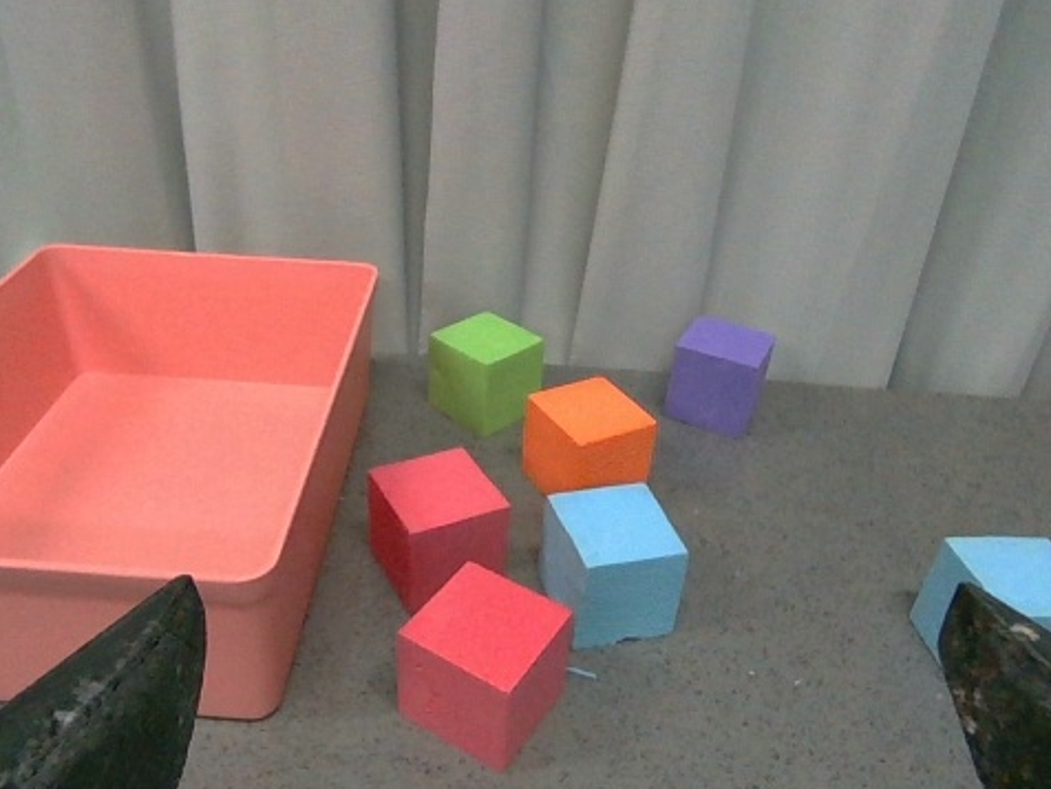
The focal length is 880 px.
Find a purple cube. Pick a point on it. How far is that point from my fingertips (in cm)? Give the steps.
Where the fingertips would meet: at (573, 611), depth ~ 10.2 cm
Purple cube: at (723, 359), depth ~ 63.0 cm
Ahead = object depth - fingertip depth = 63.0 - 10.2 = 52.8 cm
Right of the fingertips ~ 16.1 cm
Down from the fingertips ~ -8.4 cm
Total distance = sqrt(ahead**2 + right**2 + down**2) = sqrt(52.8**2 + 16.1**2 + (-8.4)**2) = 55.8 cm
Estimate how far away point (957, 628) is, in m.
0.098
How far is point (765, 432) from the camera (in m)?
0.668
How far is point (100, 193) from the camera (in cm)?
67.0
